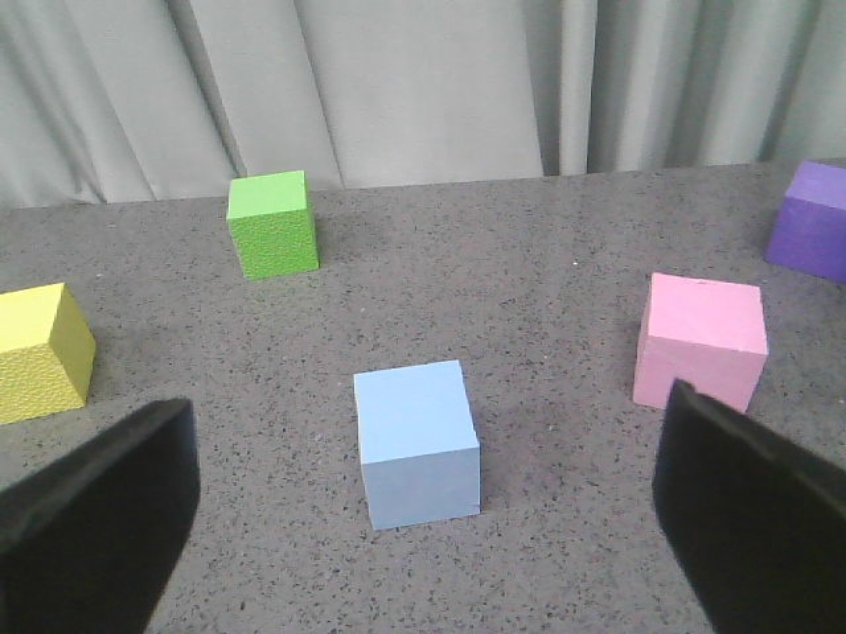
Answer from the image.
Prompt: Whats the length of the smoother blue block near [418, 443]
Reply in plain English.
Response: Looks like 8.2 cm.

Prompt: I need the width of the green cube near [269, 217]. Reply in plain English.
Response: My estimate is 6.2 cm.

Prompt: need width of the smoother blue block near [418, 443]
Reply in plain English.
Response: Close to 5.7 cm.

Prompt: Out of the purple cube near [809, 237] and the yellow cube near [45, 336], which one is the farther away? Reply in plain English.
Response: I think the purple cube.

